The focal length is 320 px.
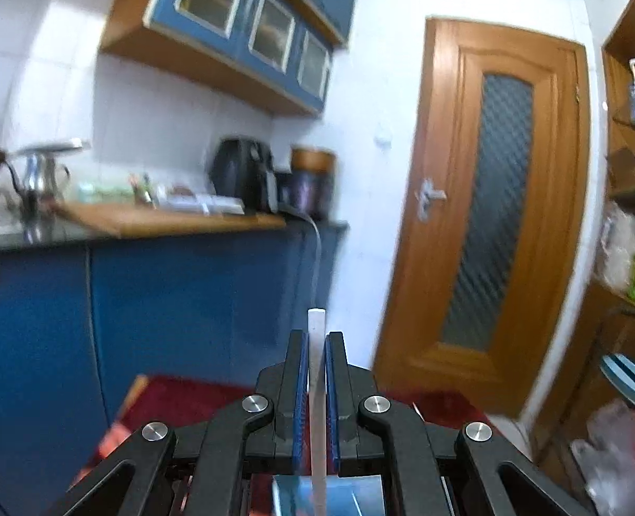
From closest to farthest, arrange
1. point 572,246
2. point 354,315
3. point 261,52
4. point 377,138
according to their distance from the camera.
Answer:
point 261,52, point 572,246, point 377,138, point 354,315

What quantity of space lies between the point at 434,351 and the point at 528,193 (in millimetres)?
840

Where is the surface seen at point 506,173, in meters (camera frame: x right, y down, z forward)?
(0.824, -0.366, 1.211)

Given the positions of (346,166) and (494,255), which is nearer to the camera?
(494,255)

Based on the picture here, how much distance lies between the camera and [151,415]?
0.351 m

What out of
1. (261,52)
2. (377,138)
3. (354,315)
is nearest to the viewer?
(261,52)

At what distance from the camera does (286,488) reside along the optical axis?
197 mm

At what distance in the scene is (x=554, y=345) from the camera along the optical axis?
3.873ft

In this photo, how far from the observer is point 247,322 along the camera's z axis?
1.030 m

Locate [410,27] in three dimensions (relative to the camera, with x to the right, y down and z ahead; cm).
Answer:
(47.7, -118.1, 130.9)

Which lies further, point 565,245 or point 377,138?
point 377,138

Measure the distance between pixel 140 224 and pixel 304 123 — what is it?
128.5 cm

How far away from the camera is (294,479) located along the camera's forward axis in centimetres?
20.2

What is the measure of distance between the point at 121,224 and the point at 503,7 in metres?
1.877

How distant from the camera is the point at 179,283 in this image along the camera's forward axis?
2.389ft

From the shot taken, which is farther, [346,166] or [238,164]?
[346,166]

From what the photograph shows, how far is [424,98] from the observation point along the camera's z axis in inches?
51.39

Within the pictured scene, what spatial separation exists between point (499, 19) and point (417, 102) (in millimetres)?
683

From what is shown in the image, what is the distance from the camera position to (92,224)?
53.0 centimetres

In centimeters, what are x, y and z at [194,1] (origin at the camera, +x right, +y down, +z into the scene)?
(-37.3, -77.1, 70.1)

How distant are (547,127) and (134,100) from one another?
1694 millimetres

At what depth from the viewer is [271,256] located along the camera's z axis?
1.079 meters

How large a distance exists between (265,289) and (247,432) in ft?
3.373
